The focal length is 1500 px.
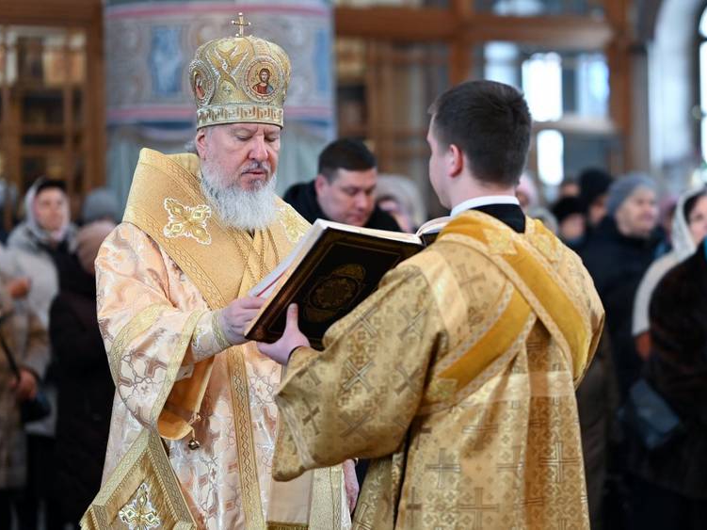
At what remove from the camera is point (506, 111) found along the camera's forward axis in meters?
2.84

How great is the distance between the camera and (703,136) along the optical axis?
49.8ft

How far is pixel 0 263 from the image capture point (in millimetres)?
6818

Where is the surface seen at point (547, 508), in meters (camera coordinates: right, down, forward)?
(0.38, 0.48, 2.93)

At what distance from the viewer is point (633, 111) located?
1406 centimetres

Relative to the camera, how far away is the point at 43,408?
6.25 m

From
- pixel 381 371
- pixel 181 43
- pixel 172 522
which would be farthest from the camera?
pixel 181 43

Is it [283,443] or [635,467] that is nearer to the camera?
[283,443]

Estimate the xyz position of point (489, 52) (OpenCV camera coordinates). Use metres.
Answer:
(1.17, -1.84, 12.92)

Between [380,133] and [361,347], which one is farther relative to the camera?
[380,133]

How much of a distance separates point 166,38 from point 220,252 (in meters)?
5.03

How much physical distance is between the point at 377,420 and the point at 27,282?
4148 mm

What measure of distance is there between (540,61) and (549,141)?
2.67 feet

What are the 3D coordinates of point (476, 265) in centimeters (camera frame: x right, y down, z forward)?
(23, 0, 279)

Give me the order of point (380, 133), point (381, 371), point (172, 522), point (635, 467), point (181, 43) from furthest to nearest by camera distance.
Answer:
point (380, 133), point (181, 43), point (635, 467), point (172, 522), point (381, 371)

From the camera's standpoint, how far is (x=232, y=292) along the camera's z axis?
364cm

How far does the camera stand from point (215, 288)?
361 centimetres

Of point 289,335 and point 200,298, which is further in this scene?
point 200,298

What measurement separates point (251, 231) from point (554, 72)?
10140 mm

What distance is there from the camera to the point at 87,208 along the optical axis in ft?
26.3

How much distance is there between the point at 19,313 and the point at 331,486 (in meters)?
3.30

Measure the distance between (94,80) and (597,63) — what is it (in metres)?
5.11

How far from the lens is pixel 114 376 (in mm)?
3488
